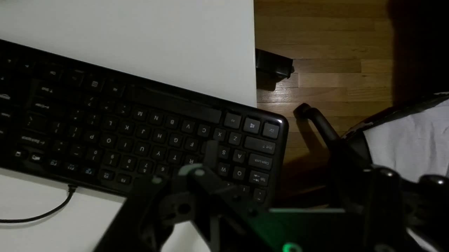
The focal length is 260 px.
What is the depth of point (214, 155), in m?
0.140
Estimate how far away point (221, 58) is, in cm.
32.9
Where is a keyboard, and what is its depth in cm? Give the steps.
Position in the image: (103, 127)
Opposite edges: (116, 194), (147, 79)
Span in the image = √((147 - 116)² + (194 - 79)²) = 119 px
Real span ≈ 13.7 cm
Depth = focal length · real span / span in the image = 260 · 13.7 / 119 = 29.9 cm
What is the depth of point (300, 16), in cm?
112.6
